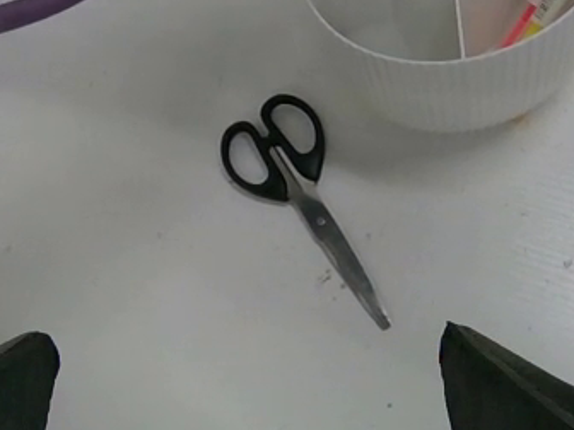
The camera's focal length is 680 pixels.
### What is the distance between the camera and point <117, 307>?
0.41m

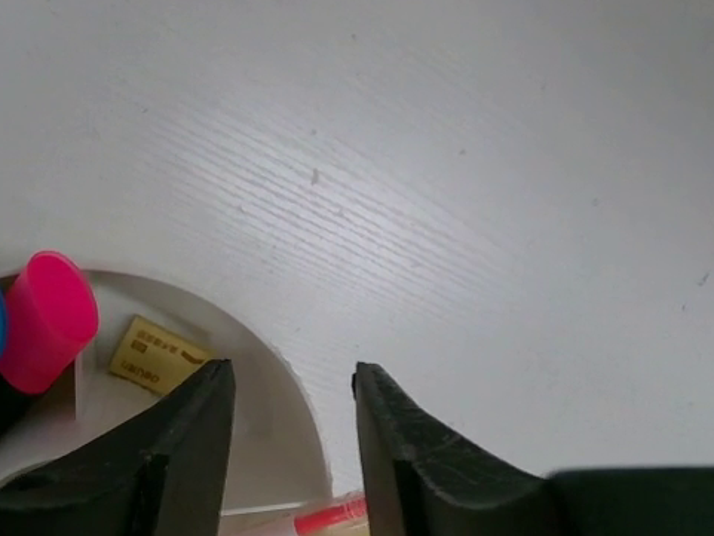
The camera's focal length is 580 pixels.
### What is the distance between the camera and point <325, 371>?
0.28m

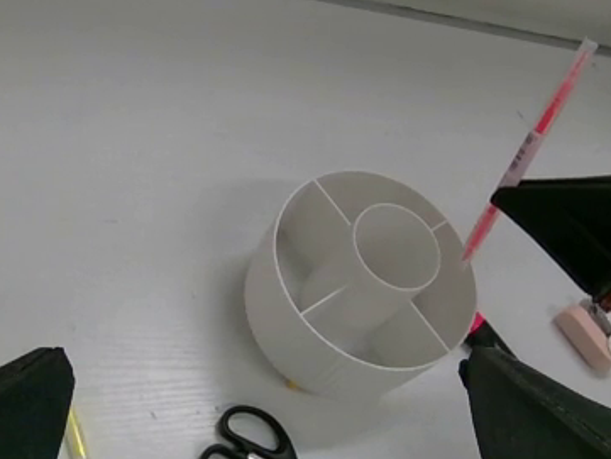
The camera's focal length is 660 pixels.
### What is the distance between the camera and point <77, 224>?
0.48m

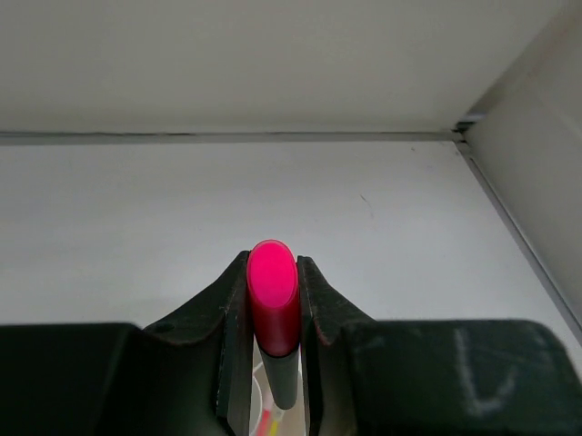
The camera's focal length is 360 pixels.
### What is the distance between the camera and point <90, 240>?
0.40m

